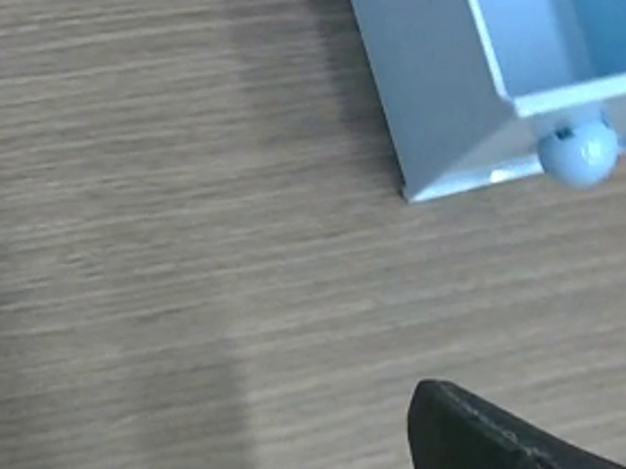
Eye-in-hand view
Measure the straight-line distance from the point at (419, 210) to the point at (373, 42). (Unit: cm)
About 5.2 cm.

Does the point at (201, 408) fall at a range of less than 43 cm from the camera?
Yes.

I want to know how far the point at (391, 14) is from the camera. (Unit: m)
About 0.250 m.

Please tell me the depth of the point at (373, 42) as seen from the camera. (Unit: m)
About 0.267 m.

